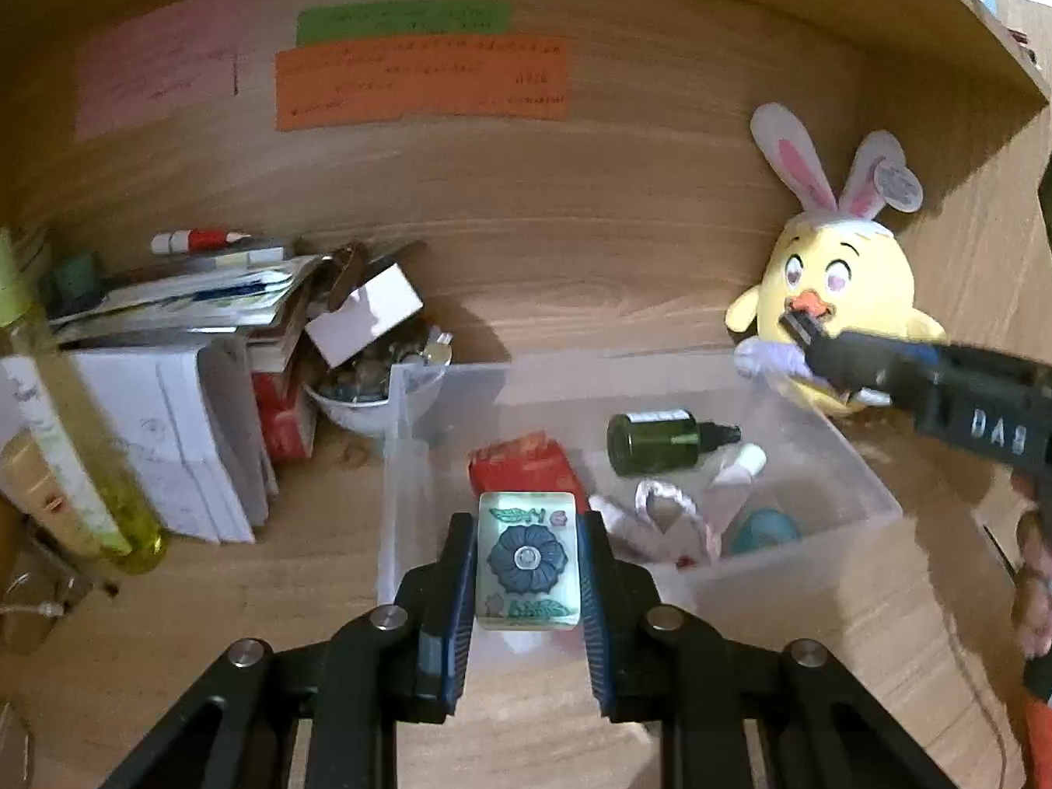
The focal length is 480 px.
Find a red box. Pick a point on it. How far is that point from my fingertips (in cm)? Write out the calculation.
Where the fingertips would meet: at (527, 532), depth: about 13.1 cm
Red box: at (521, 459), depth: about 27.9 cm
Forward = object depth - fingertip depth = 27.9 - 13.1 = 14.8 cm
Right of the fingertips: about -0.4 cm
Down from the fingertips: about -0.4 cm
Total distance = sqrt(forward^2 + right^2 + down^2) = sqrt(14.8^2 + (-0.4)^2 + (-0.4)^2) = 14.8 cm
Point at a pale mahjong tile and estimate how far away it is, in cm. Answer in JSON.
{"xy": [526, 561], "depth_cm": 11.2}
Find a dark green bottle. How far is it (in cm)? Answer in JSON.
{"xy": [658, 441], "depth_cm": 29.0}
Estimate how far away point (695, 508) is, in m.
0.28
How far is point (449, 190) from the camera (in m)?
0.32
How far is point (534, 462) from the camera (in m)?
0.28
